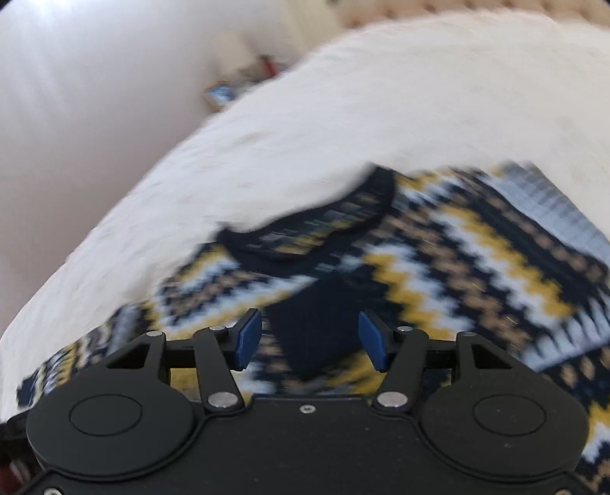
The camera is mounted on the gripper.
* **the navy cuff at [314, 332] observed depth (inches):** 7.2
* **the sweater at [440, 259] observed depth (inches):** 7.1
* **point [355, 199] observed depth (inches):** 9.9
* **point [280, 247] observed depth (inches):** 9.8
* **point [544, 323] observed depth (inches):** 4.6
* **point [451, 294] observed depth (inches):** 6.3
